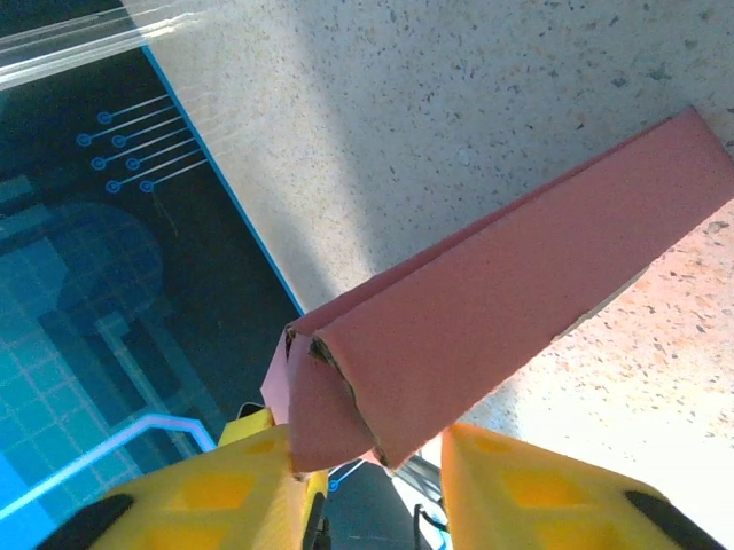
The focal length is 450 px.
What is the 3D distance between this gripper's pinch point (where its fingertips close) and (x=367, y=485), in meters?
0.719

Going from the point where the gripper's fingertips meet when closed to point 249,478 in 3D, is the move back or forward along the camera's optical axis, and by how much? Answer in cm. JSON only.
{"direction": "back", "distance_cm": 2.2}

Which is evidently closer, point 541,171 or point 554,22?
point 554,22

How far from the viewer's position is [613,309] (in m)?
0.188

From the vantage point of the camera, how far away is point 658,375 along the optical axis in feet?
0.608

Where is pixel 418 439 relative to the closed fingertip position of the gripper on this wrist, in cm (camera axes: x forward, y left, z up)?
(-1.3, -0.7, 0.6)

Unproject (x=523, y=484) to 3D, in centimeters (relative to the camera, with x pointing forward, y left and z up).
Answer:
(7.2, -2.5, -3.3)

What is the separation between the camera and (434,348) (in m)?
0.084

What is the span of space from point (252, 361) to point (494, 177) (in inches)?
22.09

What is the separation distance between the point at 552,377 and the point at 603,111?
149 millimetres

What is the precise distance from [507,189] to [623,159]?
89 millimetres

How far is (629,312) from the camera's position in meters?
0.181

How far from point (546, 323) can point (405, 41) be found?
0.165 m

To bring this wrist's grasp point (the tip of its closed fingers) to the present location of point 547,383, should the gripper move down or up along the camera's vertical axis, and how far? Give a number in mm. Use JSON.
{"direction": "down", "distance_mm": 24}

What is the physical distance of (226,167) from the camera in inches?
22.99

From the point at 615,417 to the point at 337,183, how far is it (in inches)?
9.29

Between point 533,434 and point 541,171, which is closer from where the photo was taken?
point 541,171

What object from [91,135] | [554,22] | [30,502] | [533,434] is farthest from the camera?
[91,135]

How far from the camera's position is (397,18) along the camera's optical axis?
203 millimetres

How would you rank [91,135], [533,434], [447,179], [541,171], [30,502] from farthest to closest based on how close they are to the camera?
1. [91,135]
2. [30,502]
3. [533,434]
4. [447,179]
5. [541,171]

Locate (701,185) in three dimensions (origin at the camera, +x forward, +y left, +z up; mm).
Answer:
(120, -90, 26)

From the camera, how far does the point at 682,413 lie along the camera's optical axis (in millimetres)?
185

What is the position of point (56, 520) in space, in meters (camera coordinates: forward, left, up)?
(0.568, 0.399, -0.309)

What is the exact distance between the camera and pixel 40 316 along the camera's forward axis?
22.95 inches

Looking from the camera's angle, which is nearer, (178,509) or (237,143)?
(178,509)

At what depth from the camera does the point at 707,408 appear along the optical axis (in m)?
0.175

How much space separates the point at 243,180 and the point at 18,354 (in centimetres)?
36.8
